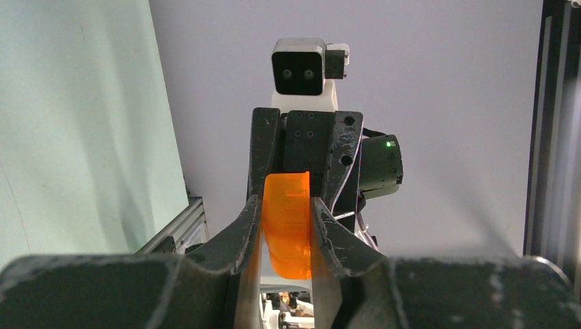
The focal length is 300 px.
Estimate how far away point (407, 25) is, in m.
0.712
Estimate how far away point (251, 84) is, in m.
0.773
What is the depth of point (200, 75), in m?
0.775
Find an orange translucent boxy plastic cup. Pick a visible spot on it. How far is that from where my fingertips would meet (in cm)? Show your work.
Where the fingertips would meet: pixel (289, 202), depth ≈ 14.9 cm
Orange translucent boxy plastic cup: pixel (285, 221), depth ≈ 14.0 cm
Forward = object depth - fingertip depth = 14.0 - 14.9 = -0.9 cm
Right of the fingertips ≈ -0.2 cm
Down from the fingertips ≈ 0.8 cm
Straight-line distance = √(forward² + right² + down²) = √((-0.9)² + (-0.2)² + 0.8²) = 1.2 cm
